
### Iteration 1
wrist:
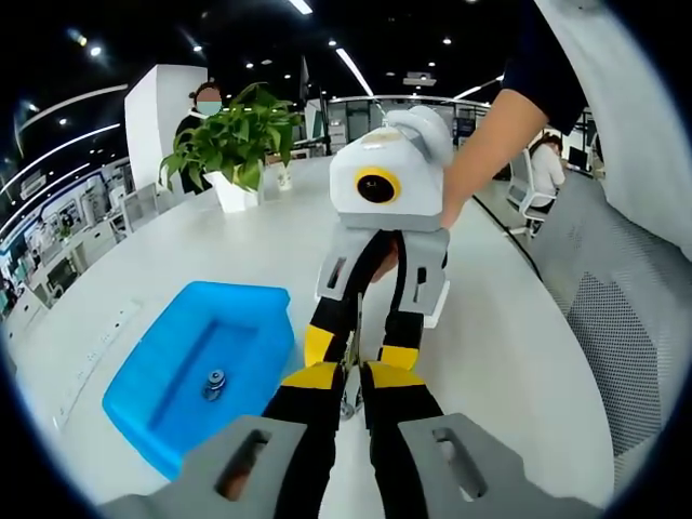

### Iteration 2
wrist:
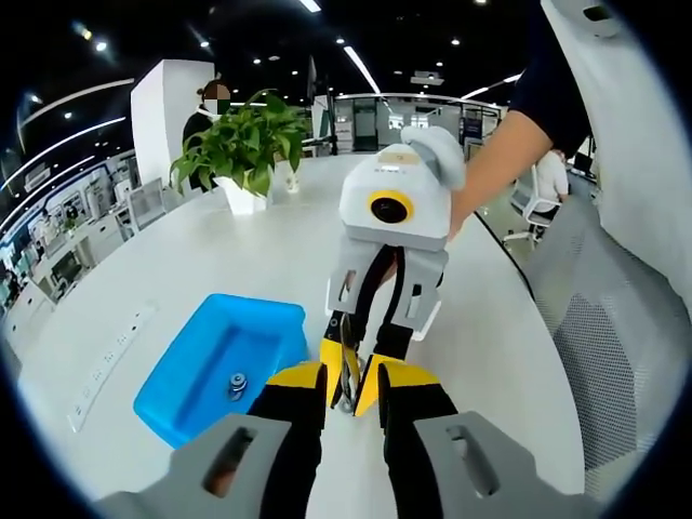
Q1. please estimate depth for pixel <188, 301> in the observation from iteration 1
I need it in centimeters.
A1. 18.5 cm.

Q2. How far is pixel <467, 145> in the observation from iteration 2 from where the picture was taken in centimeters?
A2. 471.7 cm.

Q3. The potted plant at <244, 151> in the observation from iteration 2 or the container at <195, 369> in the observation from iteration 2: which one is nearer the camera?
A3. The container.

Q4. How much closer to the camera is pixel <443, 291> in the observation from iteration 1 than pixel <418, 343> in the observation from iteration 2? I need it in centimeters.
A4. 8.7 cm.

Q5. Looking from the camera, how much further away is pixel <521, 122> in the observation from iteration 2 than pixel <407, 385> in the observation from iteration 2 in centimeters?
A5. 9.7 cm.

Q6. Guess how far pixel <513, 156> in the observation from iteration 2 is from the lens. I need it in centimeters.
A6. 19.1 cm.

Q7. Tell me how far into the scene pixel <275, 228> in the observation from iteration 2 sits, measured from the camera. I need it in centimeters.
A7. 49.4 cm.

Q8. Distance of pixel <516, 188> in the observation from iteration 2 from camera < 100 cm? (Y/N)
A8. N.

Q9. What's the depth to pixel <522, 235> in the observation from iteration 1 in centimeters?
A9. 181.2 cm.

